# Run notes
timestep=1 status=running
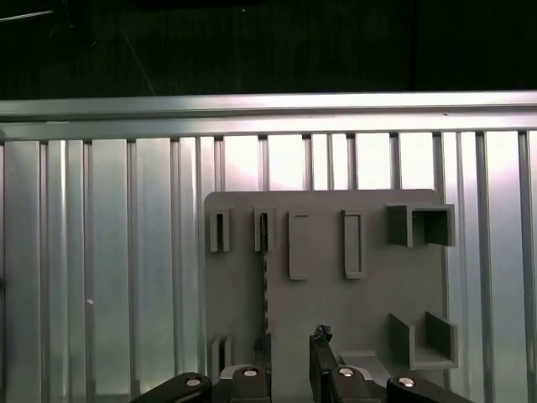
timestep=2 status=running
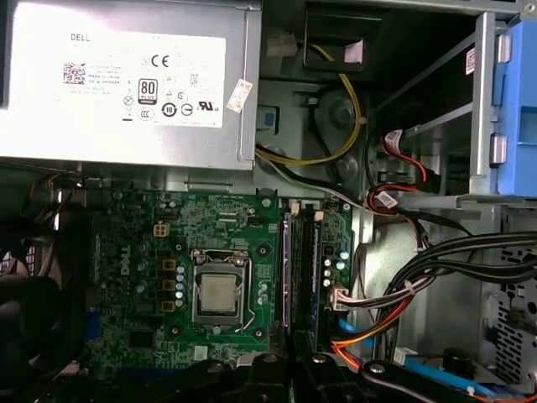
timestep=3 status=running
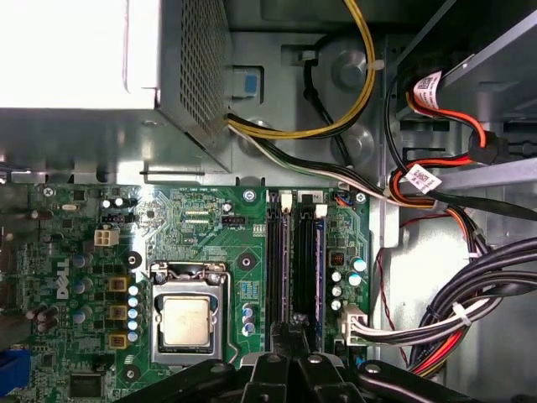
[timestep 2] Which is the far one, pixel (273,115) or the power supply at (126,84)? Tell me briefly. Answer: Pixel (273,115), by depth.
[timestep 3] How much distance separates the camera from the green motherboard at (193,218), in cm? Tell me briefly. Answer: Roughly 21.8 cm.
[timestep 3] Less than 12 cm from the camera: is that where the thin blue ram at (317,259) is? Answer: Nope.
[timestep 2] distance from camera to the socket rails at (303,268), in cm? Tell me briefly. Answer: The camera is 29.4 cm from the socket rails at (303,268).
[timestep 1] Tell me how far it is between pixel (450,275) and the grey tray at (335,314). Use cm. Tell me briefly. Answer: About 11.2 cm, straight-line.
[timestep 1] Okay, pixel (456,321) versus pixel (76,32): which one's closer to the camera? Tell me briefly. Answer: Pixel (456,321), I think.
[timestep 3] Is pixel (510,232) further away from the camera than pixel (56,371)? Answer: Nope.
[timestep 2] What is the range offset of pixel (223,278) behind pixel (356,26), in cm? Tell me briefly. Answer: Just about 13.3 cm.
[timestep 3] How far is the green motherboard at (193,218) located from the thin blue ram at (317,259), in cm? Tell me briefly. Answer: ~8.5 cm
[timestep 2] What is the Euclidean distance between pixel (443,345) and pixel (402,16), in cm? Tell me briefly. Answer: ~30.5 cm
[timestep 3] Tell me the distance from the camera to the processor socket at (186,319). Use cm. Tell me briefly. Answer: Around 21.2 cm.
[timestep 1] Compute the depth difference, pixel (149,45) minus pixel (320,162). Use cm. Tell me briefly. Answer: That's about 81.4 cm.
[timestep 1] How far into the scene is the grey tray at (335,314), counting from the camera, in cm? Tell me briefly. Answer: Roughly 29.1 cm.
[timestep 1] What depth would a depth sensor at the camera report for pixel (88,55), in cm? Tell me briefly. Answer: The depth is 111.3 cm.
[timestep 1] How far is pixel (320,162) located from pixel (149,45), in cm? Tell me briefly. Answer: About 105.7 cm, straight-line.
